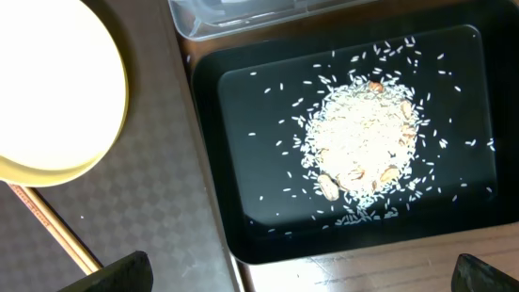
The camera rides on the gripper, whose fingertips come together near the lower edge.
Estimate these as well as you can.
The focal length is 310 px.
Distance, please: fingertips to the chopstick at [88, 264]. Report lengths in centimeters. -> 31.8 cm
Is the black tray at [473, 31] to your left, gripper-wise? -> no
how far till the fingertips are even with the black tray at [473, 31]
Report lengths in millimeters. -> 231 mm
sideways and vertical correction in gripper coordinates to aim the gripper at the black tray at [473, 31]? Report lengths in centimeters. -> right by 15.8 cm and up by 7.0 cm
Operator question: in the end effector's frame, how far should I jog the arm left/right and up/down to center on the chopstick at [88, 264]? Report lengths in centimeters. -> left by 22.0 cm and down by 15.1 cm
